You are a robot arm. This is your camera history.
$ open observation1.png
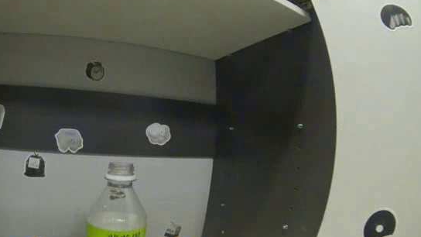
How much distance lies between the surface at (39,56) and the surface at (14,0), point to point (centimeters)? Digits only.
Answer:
14.0
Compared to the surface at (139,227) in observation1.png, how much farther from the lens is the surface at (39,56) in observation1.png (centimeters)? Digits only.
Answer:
12.4
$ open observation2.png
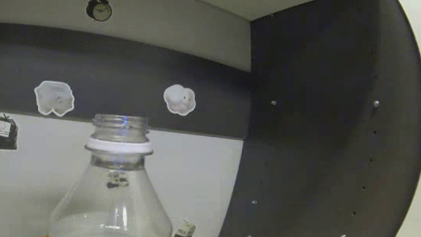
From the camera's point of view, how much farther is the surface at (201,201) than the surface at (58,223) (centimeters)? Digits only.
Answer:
28.0
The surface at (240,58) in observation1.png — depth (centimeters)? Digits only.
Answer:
48.2
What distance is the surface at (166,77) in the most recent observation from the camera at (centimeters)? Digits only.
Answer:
32.2
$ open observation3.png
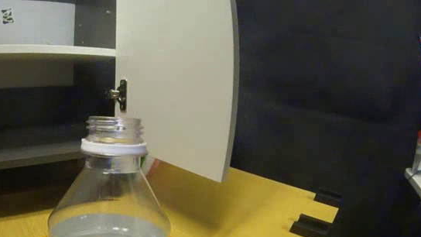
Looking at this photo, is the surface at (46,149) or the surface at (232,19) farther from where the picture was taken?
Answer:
surface at (46,149)
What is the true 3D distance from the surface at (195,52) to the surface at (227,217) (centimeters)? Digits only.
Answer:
36.2
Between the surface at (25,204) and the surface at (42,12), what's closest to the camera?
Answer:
surface at (25,204)
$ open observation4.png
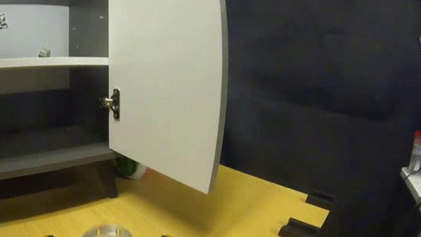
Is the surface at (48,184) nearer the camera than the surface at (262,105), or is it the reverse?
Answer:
surface at (48,184)
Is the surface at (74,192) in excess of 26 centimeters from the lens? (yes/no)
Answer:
yes
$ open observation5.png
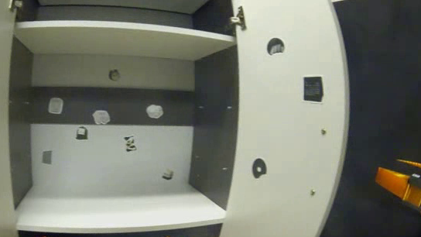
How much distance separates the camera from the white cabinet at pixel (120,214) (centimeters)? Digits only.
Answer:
48.9
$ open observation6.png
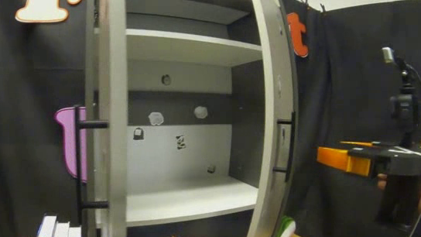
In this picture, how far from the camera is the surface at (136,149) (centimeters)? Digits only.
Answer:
75.6
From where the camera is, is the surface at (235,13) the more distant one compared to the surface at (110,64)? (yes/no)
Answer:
yes
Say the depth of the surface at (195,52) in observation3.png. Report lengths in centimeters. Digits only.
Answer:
32.4
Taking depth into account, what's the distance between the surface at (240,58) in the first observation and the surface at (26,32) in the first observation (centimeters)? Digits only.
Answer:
40.4
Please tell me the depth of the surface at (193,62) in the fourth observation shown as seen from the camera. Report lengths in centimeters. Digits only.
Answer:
31.6
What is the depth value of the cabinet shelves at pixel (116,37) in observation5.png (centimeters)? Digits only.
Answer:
50.5
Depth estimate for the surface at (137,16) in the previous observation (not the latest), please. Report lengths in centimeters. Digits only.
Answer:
70.2
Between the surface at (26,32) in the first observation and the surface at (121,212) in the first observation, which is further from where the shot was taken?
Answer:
surface at (26,32) in the first observation
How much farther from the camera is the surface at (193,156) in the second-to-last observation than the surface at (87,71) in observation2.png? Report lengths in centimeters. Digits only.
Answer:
53.6
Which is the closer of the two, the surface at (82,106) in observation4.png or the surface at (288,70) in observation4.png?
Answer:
surface at (82,106) in observation4.png
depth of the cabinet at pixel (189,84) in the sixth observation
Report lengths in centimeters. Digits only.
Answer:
84.2
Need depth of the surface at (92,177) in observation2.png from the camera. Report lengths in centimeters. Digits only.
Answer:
10.3
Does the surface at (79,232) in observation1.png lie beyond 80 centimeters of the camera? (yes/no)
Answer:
no
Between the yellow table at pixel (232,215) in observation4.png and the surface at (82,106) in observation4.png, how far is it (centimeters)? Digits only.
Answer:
46.8
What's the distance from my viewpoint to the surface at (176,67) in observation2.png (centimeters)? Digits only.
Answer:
33.1
